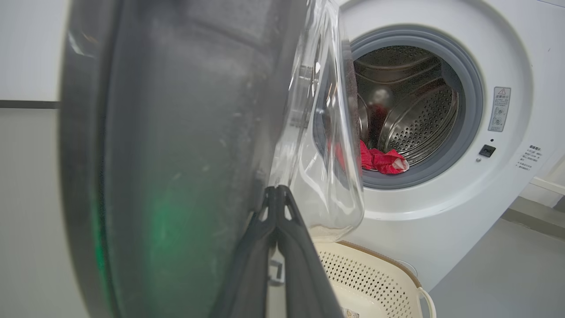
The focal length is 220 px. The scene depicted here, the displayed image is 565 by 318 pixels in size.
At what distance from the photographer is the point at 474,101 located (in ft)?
1.205

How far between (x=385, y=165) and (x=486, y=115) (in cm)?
21.2

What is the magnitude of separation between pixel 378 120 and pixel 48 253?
3.150 ft

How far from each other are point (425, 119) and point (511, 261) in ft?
2.337

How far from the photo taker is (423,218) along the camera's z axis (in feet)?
1.532

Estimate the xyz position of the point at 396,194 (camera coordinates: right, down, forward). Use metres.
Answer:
(0.262, 0.089, 0.489)

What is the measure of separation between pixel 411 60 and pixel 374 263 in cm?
54.6

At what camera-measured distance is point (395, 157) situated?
50.2 cm

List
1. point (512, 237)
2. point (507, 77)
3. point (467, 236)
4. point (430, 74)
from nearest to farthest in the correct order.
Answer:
point (507, 77) → point (467, 236) → point (430, 74) → point (512, 237)

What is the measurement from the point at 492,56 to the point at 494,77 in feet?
0.119

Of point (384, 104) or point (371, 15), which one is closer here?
point (371, 15)

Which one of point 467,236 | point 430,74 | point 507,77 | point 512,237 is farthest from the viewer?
point 512,237

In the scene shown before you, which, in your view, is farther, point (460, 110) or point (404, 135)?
point (404, 135)

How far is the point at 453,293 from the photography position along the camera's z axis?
61.6 cm

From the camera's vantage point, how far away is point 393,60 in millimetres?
601

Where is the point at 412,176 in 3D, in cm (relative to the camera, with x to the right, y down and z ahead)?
(28.1, 4.5, 45.8)

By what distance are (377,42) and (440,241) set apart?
17.65 inches

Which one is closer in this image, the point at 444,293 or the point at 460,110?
the point at 460,110

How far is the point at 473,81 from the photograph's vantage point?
358 millimetres

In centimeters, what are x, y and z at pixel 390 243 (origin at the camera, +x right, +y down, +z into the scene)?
(26.5, 21.4, 52.0)

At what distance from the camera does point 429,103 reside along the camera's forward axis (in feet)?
2.088

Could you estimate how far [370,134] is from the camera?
0.733 m

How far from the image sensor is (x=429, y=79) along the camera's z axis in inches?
23.73
